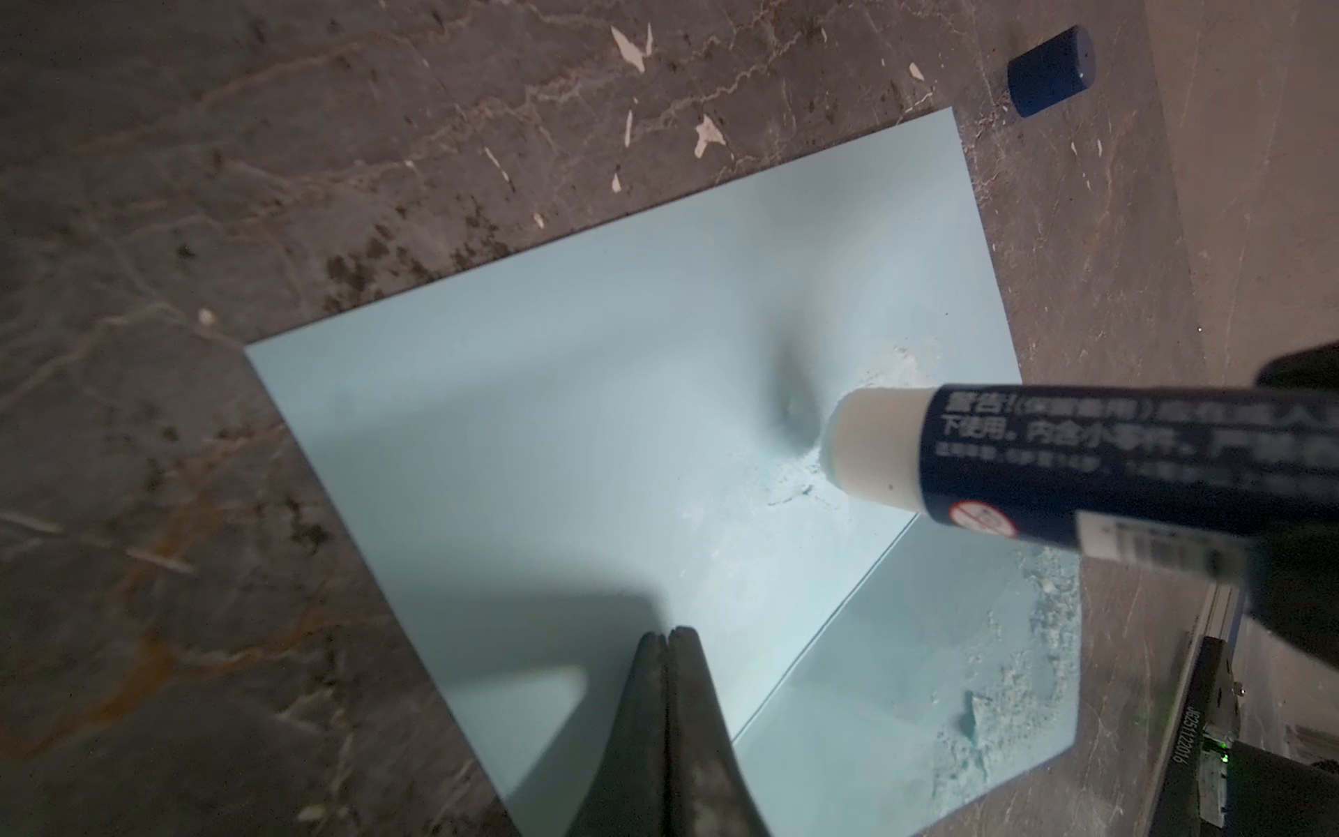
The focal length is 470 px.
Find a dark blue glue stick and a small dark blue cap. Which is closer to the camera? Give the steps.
Dark blue glue stick: pixel (1127, 475), depth ≈ 6.3 cm
Small dark blue cap: pixel (1053, 71), depth ≈ 20.4 cm
Compare the depths: 6.3 < 20.4
Closer: dark blue glue stick
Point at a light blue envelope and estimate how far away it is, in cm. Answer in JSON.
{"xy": [551, 420], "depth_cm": 8.9}
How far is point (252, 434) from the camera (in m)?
0.066
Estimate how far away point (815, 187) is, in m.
0.135
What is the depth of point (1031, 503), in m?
0.072
